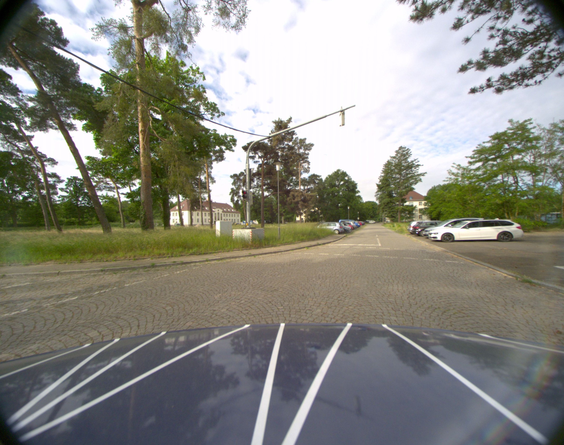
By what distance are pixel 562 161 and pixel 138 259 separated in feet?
105

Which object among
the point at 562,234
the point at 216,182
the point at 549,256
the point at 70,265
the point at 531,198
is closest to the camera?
the point at 70,265

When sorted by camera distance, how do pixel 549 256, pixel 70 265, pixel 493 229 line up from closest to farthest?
1. pixel 70 265
2. pixel 549 256
3. pixel 493 229

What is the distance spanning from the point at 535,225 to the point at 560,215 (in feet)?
12.1

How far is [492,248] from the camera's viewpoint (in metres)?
11.2

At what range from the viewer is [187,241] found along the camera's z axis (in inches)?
392

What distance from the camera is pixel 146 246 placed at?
9255 millimetres

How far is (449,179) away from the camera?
20.2 m

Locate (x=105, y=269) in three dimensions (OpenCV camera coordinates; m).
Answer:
(-6.71, 1.69, 7.50)

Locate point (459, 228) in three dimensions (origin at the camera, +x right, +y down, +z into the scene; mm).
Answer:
(12533, 234, 14119)

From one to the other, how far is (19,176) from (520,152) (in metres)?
36.1

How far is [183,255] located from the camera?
9.35 m

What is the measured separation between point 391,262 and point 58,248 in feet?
45.5

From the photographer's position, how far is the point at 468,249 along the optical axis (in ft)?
37.5

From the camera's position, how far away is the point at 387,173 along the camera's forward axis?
75907mm

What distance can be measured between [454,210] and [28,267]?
1280 inches

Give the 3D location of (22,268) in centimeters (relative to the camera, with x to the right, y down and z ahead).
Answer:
(-979, 166, 743)

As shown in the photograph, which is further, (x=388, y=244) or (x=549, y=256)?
(x=388, y=244)

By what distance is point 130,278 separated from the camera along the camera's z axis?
6.59 meters

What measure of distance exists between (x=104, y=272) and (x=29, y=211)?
96778mm

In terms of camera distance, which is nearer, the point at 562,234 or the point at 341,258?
the point at 341,258

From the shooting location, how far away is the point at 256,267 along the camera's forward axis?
25.0 ft

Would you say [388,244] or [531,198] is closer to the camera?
[388,244]
